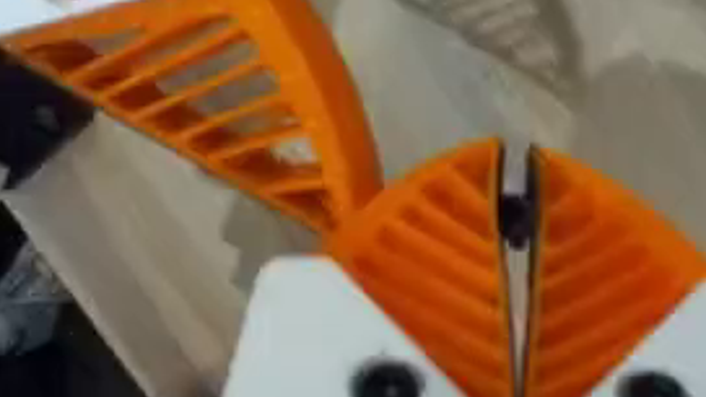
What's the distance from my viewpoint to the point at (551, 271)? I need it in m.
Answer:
0.141 m
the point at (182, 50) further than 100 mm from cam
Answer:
yes
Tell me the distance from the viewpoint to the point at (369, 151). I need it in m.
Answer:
0.181 m
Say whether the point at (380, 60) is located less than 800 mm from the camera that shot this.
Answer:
yes
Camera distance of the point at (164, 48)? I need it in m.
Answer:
0.181 m
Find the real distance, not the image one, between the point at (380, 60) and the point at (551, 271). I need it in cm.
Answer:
21.1 cm
